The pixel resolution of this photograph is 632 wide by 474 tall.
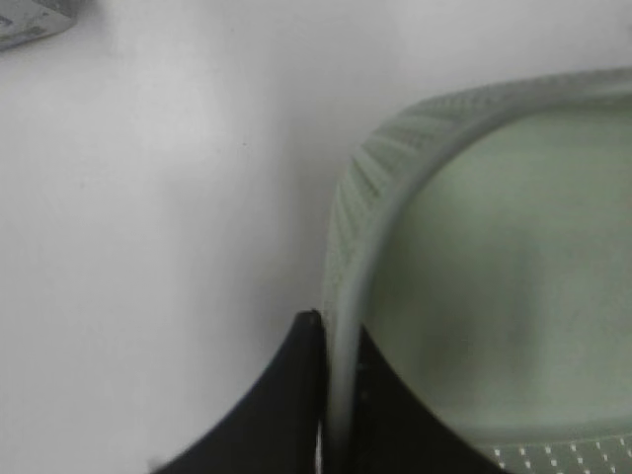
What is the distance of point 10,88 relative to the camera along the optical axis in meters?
0.209

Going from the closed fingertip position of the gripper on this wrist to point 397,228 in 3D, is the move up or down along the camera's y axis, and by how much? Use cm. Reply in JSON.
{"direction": "up", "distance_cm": 2.9}

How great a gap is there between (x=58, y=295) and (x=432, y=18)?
0.722 ft

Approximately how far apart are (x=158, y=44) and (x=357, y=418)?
0.623ft

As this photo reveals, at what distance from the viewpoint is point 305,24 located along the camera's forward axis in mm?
220

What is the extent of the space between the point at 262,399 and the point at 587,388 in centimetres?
19.0

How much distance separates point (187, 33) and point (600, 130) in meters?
0.175

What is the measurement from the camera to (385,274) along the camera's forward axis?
0.612ft

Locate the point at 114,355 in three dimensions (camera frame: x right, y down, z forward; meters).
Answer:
(-0.102, 0.068, 0.248)

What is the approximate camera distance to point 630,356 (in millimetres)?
214

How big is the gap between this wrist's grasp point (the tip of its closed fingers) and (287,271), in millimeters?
131

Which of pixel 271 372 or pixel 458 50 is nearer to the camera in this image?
pixel 271 372

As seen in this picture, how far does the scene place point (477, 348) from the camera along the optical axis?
202 mm

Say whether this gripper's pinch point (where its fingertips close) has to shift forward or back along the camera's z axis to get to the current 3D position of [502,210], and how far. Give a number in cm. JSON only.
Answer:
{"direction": "forward", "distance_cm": 6.9}

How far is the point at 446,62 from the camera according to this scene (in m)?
0.234

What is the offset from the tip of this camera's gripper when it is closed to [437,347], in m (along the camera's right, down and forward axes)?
(0.047, 0.020, 0.077)

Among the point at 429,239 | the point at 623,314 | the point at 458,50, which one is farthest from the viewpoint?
the point at 458,50

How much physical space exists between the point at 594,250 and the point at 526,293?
0.033 metres

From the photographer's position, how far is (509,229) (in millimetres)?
192

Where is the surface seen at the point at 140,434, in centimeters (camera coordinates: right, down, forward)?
(-9.4, 11.4, 26.2)

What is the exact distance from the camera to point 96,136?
0.720ft

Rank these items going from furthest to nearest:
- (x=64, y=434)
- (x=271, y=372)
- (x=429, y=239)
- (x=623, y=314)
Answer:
(x=64, y=434) → (x=623, y=314) → (x=429, y=239) → (x=271, y=372)

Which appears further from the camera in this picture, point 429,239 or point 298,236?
point 298,236

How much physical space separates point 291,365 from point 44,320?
19.5cm

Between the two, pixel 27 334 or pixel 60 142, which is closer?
pixel 60 142

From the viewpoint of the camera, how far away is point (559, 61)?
0.241 m

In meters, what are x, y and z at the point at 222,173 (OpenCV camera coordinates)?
(-0.045, -0.023, 0.232)
